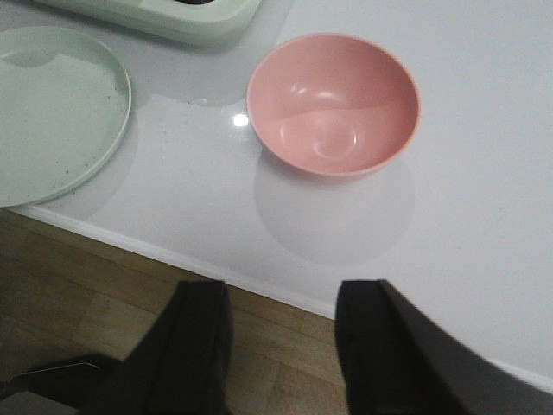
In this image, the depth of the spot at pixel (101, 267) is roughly 44.5 inches.
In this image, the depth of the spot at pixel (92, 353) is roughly 41.2 inches.
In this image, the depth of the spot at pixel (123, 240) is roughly 13.5 inches.
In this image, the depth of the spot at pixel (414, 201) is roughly 14.2 inches.
